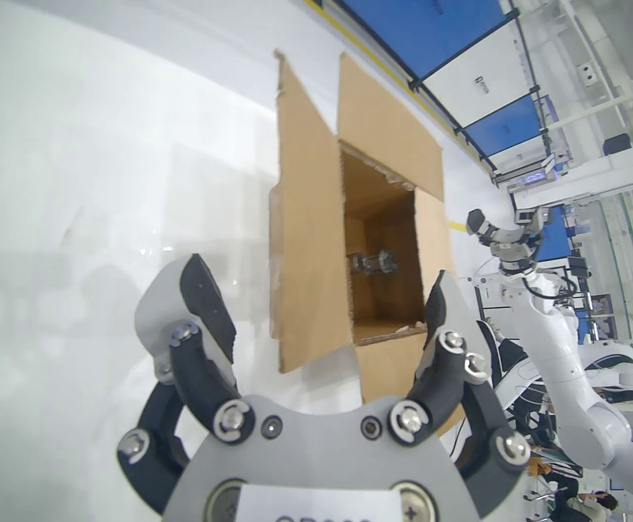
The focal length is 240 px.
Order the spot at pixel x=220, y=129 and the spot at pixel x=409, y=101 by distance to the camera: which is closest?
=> The spot at pixel x=220, y=129.
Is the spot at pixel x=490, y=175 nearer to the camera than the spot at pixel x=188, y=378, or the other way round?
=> The spot at pixel x=188, y=378.
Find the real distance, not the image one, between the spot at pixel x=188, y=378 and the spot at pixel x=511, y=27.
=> Approximately 358 centimeters.
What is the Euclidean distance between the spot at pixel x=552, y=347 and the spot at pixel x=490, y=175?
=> Approximately 563 centimeters.
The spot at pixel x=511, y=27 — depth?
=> Approximately 201 centimeters.
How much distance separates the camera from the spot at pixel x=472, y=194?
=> Approximately 360 centimeters.
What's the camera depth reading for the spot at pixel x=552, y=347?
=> Approximately 45 centimeters.
